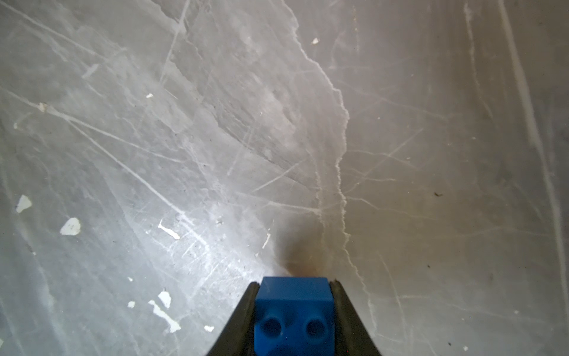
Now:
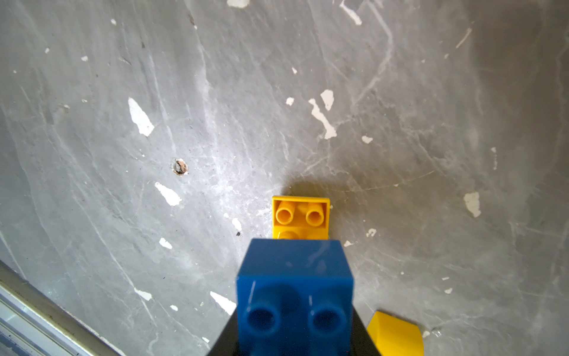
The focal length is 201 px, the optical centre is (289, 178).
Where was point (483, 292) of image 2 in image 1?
out of view
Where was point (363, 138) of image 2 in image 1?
[205, 328]
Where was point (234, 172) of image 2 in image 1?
out of view
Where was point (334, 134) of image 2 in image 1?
[178, 328]
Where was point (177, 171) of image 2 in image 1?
out of view
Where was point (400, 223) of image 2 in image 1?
out of view
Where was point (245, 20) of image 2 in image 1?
[79, 244]
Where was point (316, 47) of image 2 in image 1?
[146, 259]
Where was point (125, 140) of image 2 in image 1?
out of view
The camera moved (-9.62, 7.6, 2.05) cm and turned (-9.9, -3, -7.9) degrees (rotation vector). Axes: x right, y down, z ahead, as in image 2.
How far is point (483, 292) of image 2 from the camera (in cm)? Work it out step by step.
In image 1: out of view, so can't triangulate
Estimated depth: about 13.2 cm
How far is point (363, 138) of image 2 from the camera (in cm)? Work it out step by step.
In image 1: (205, 328)
Lens distortion: small, but non-square pixels can throw off triangulation
Estimated depth: about 11.5 cm
